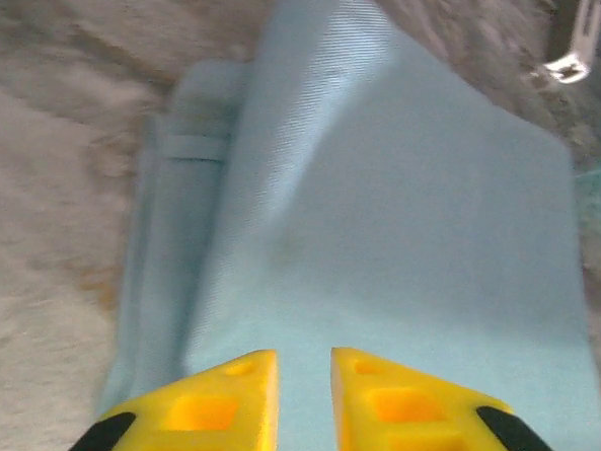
I'm trying to tell which is farther from the camera, the surface at [114, 173] or the surface at [382, 331].

the surface at [382, 331]

So how far away from us is the surface at [567, 118] in this picture?

42.5 centimetres

Tell me the distance between the camera and the surface at [75, 173].

19.3 centimetres

Of the two, the surface at [371, 51] and the surface at [438, 289], which is closest to the camera?

the surface at [371, 51]

Distance between the surface at [371, 51] and the surface at [438, 289] please

16.6 centimetres

What distance separates the surface at [69, 76] from the camera?

19.4 centimetres

how far the surface at [567, 118] from the surface at [69, 76]

46.6 centimetres

